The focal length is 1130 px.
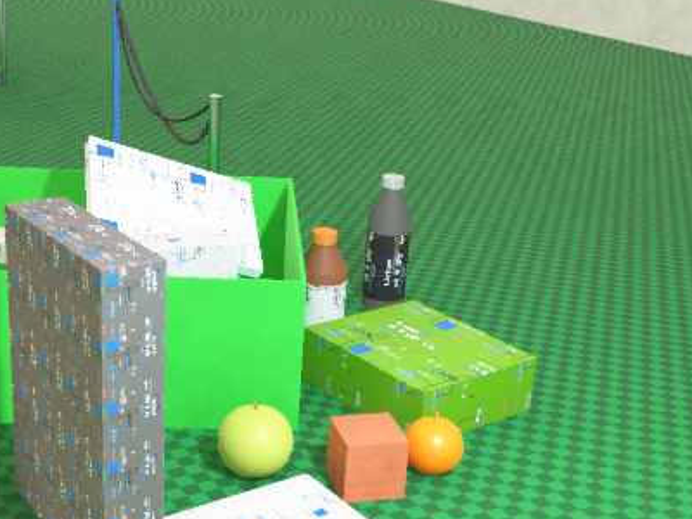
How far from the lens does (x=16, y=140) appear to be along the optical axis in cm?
231.4

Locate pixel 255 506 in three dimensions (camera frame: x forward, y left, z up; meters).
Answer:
(1.030, 0.083, -0.226)

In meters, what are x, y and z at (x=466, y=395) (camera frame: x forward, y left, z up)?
(1.214, -0.129, -0.145)

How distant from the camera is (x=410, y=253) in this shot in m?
1.799

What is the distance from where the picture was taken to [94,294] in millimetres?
841

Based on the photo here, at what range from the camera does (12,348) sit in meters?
1.000

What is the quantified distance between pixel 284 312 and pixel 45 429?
292 millimetres

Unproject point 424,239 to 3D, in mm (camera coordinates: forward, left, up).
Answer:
(1871, -129, 32)

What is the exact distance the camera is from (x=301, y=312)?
1.163 meters

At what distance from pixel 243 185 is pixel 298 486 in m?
0.503

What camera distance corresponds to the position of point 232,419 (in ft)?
3.577

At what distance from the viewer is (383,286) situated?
1.542m

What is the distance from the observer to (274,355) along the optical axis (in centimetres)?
117.6

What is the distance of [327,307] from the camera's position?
1.386 metres
